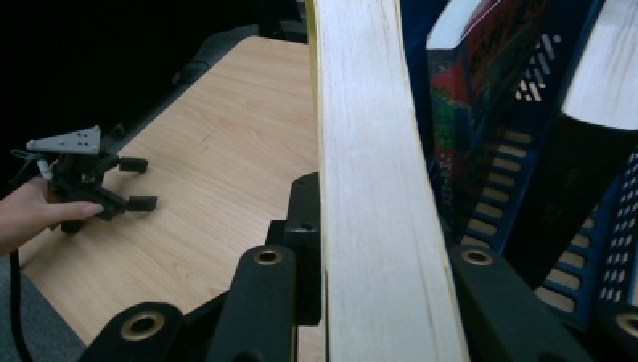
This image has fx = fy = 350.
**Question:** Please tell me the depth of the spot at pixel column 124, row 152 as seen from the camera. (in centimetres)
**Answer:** 62.5 centimetres

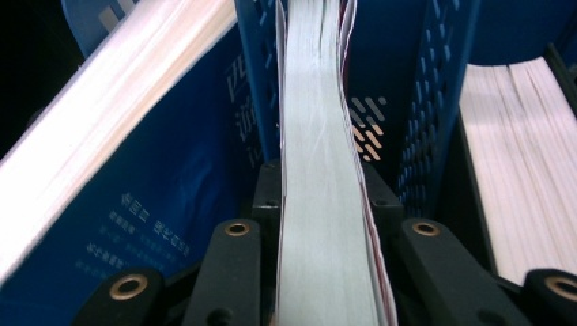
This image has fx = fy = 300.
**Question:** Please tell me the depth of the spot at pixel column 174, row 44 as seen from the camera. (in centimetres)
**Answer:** 13.2 centimetres

